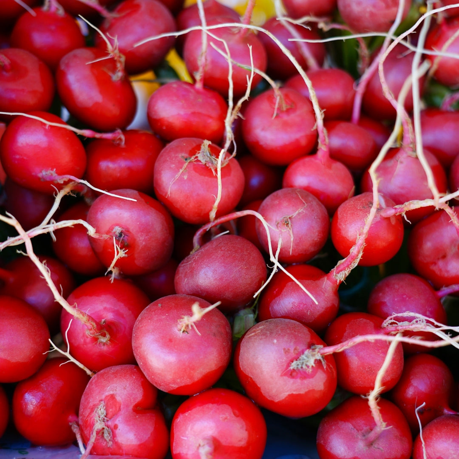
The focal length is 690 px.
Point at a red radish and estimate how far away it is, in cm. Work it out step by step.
Pixel: (285, 367)
Edges: (245, 333), (326, 404)
Size in pixels = √((326 - 245)² + (404 - 333)²) = 108 px
Physical size ≈ 4.0 cm
Distance from the camera = focal length · physical size / size in pixels = 690 · 4.0 / 108 = 25.6 cm
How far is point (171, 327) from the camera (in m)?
0.257
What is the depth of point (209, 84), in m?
0.336
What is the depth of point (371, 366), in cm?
26.5
